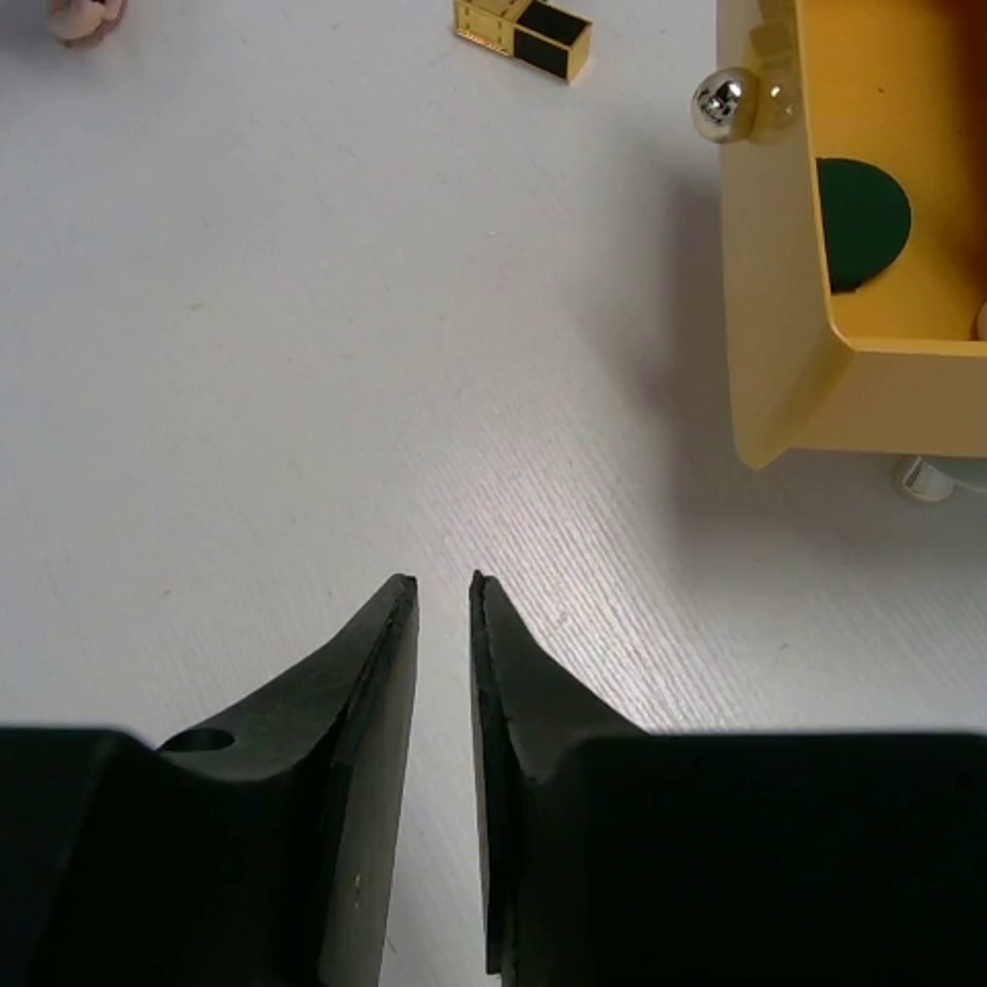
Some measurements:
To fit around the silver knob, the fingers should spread 2.0 centimeters.
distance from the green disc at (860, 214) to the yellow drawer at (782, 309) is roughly 8.4 centimeters
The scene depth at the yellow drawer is 22.7 centimeters.
